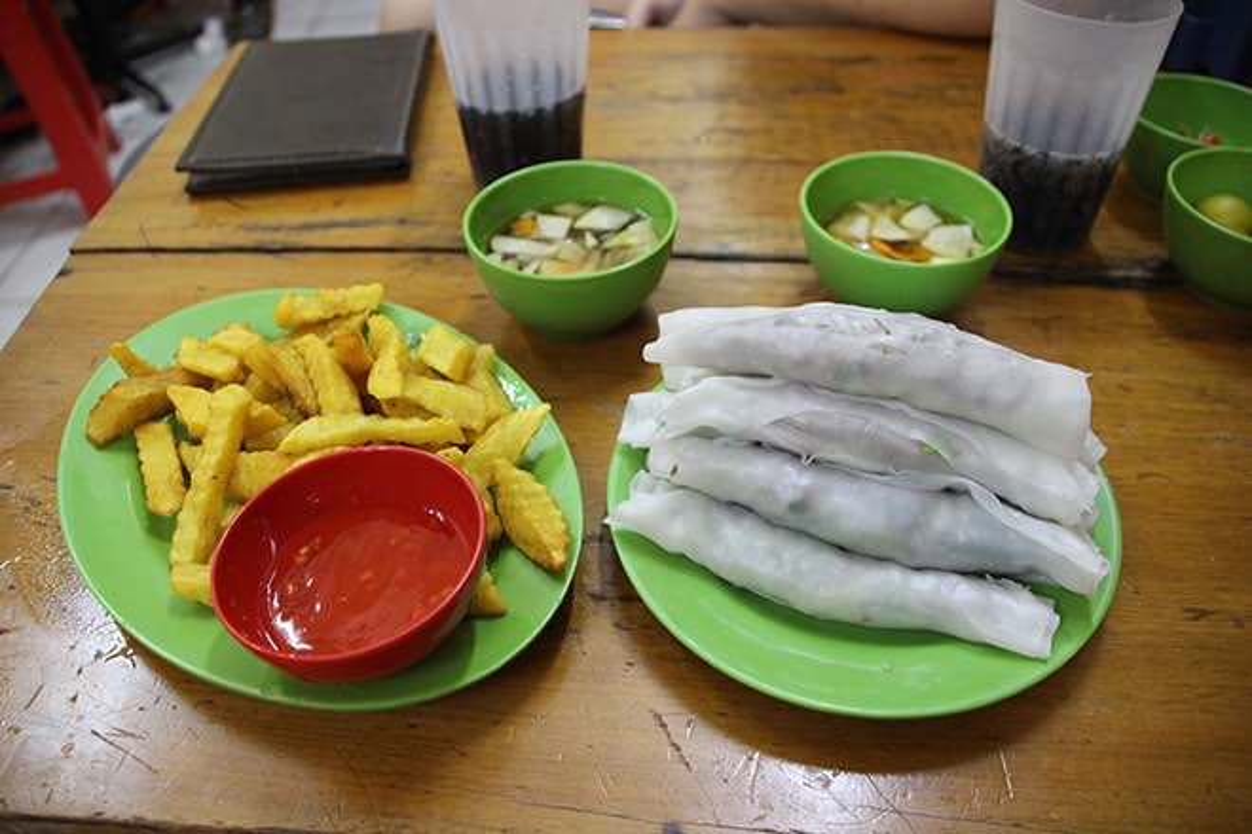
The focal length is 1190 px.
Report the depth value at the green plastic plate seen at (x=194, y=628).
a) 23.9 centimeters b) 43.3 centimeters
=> b) 43.3 centimeters
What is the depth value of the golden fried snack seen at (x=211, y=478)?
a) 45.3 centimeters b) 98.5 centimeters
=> a) 45.3 centimeters
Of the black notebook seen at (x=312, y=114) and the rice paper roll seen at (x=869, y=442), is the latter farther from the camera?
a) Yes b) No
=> b) No
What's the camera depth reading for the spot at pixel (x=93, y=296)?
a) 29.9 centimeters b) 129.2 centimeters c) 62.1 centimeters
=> c) 62.1 centimeters
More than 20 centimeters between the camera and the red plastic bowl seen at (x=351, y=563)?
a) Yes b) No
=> a) Yes
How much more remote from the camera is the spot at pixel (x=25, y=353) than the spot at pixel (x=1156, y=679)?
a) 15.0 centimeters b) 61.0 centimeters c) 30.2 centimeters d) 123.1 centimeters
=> a) 15.0 centimeters
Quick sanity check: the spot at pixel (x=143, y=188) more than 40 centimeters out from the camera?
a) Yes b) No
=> a) Yes
